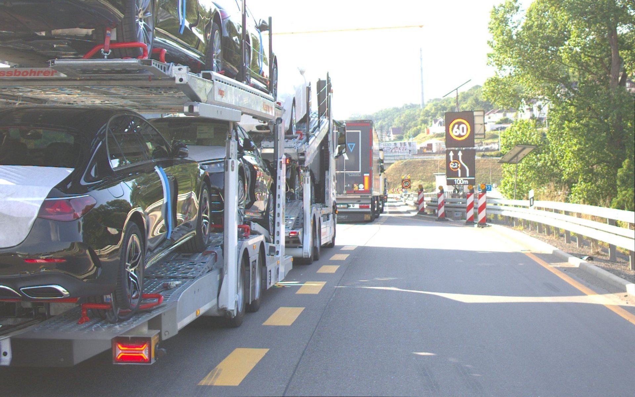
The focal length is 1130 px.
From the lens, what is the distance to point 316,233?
19.1 m

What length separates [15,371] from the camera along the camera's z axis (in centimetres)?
692

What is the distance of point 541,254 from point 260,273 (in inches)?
449

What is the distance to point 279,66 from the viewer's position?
53.0 ft

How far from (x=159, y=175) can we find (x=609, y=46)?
236 ft

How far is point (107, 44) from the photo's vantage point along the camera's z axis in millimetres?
7455

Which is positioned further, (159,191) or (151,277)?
(151,277)

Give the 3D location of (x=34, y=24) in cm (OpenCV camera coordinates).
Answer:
(-198, -119, 799)

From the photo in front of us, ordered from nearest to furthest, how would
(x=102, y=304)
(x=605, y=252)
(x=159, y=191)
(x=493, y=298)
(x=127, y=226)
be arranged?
(x=102, y=304), (x=127, y=226), (x=159, y=191), (x=493, y=298), (x=605, y=252)

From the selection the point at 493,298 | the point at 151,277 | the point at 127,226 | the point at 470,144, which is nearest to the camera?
the point at 127,226

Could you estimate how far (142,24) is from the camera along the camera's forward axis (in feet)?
26.3

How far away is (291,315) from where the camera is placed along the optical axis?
1258 centimetres

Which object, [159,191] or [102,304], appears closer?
[102,304]

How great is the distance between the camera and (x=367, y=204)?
146 ft

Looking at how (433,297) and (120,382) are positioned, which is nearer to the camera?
(120,382)

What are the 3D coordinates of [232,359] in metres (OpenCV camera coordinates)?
(-0.69, 1.37, 9.46)

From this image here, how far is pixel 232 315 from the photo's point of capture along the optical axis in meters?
10.4

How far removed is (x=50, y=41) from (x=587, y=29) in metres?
73.0

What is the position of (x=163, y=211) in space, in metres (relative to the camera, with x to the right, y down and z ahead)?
(-1.19, 0.14, 8.90)

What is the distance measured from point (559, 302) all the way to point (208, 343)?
5233 mm

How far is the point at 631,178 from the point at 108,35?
7565cm

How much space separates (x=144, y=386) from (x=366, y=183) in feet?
118

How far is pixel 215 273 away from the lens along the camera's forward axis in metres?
10.7
